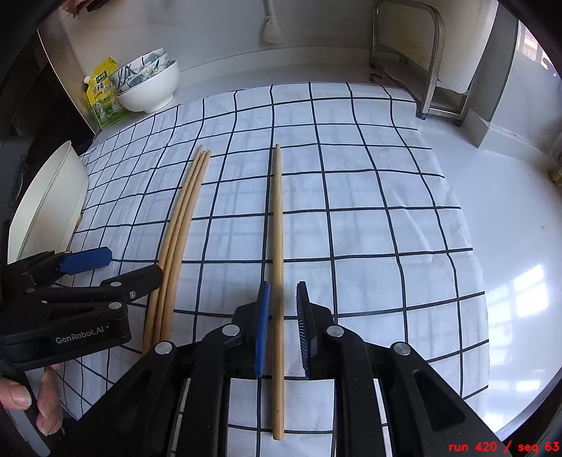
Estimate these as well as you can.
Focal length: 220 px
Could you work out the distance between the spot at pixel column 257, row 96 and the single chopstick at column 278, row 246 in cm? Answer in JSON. {"value_cm": 19.8}
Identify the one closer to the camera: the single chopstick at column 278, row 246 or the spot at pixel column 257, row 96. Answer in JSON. {"value": "single chopstick at column 278, row 246"}
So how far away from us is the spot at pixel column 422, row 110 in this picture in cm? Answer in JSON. {"value_cm": 20.1}
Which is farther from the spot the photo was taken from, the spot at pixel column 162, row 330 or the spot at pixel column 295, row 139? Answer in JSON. {"value": "spot at pixel column 295, row 139"}
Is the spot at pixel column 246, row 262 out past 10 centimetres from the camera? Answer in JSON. {"value": true}
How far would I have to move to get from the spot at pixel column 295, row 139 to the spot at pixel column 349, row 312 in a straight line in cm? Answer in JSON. {"value_cm": 17.1}
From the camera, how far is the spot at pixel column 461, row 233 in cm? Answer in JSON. {"value_cm": 13.5}
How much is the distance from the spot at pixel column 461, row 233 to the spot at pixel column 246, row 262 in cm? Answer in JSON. {"value_cm": 17.8}
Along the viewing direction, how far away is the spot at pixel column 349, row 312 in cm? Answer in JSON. {"value_cm": 12.6}
